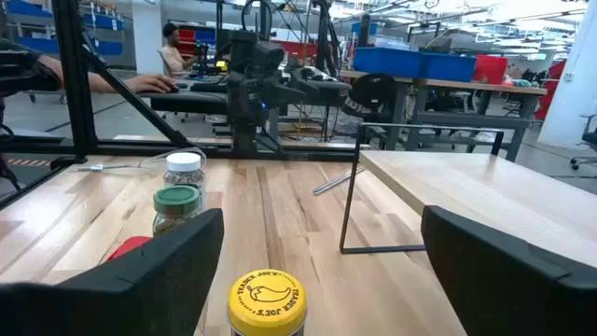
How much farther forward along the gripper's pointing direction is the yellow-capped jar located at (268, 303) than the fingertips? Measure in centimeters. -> 4.5 centimeters
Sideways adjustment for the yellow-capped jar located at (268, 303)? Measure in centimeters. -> 2.7 centimeters left
